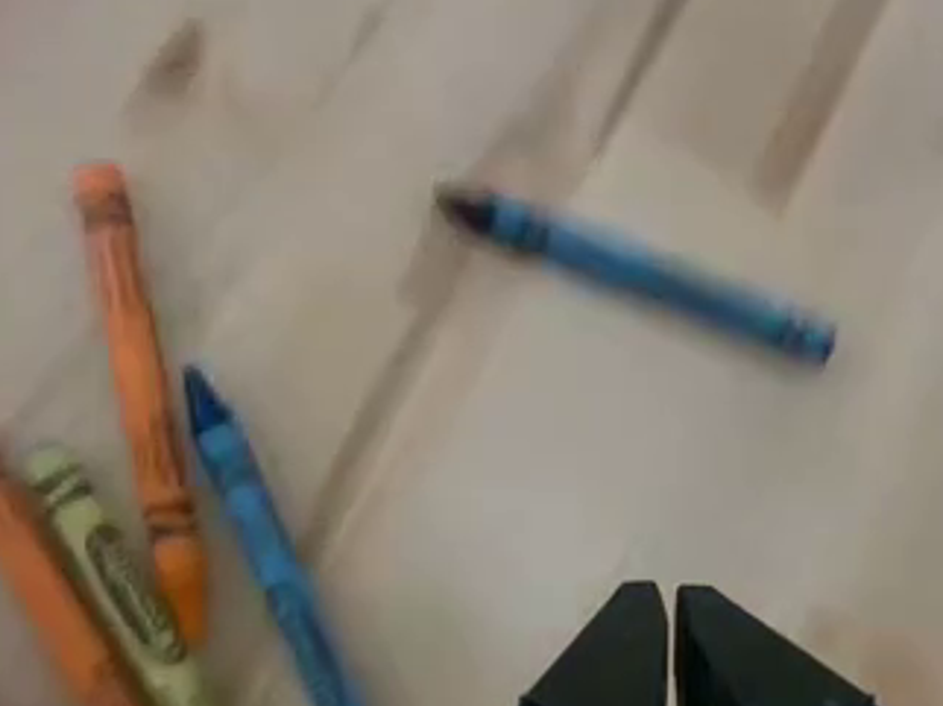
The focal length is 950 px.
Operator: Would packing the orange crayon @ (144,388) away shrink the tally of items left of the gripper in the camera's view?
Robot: yes
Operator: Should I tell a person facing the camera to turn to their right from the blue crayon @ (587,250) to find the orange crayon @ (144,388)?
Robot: yes
